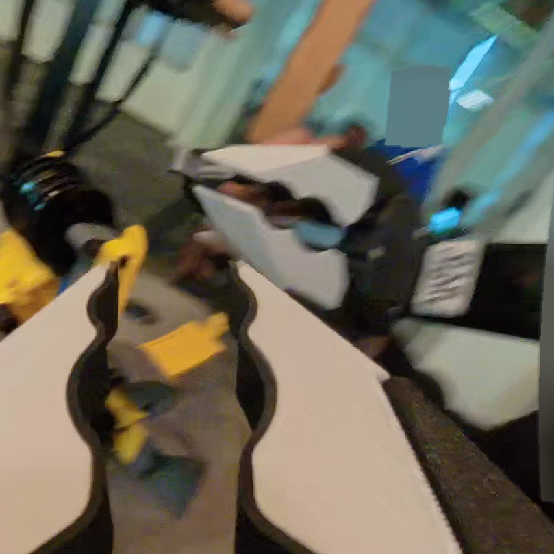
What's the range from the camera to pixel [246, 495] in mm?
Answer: 72mm.
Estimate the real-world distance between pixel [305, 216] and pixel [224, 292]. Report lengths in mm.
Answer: 268mm.
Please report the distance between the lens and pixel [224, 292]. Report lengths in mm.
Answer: 533mm.
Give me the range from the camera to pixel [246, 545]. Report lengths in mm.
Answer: 72mm.
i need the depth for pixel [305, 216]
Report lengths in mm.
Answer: 277mm.
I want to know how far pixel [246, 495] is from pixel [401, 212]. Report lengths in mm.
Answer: 240mm.
